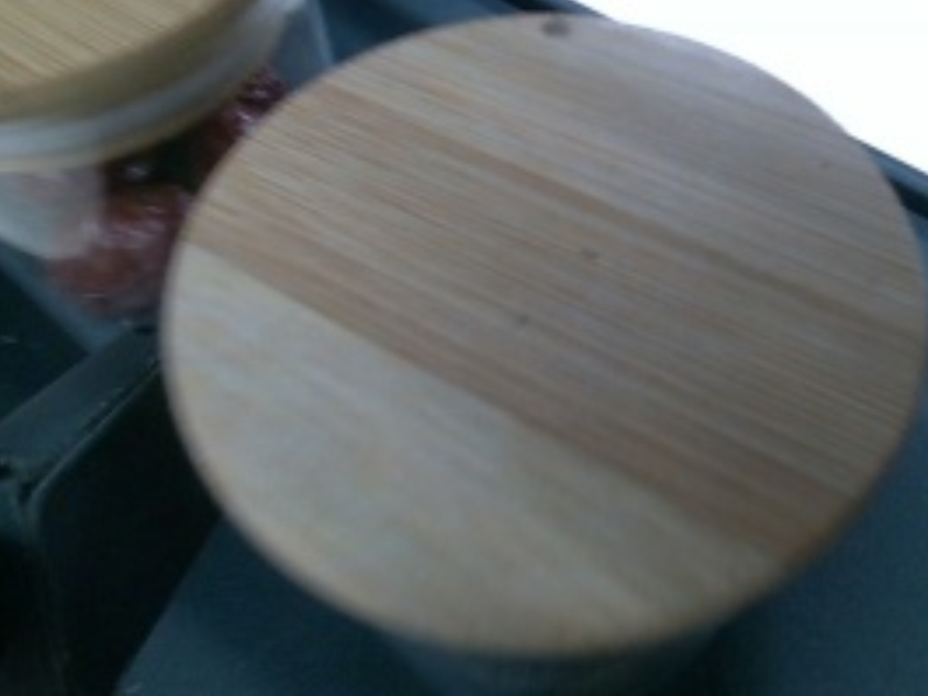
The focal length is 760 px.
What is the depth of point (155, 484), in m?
0.072
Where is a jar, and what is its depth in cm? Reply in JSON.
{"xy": [68, 33], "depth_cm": 8.9}
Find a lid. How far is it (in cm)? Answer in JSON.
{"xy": [548, 306], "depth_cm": 6.7}
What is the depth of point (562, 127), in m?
0.080
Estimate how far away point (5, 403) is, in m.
0.157
